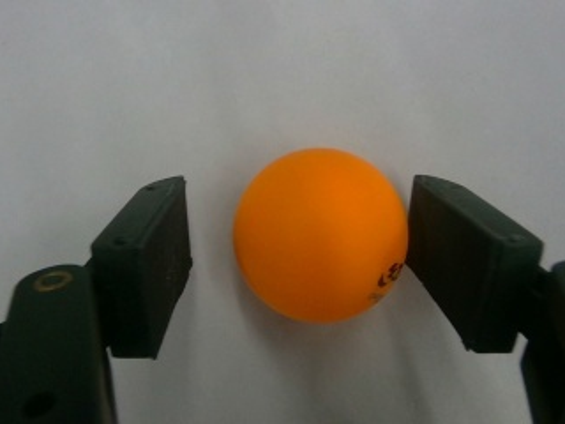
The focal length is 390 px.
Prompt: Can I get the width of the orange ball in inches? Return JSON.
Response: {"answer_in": 1.4}

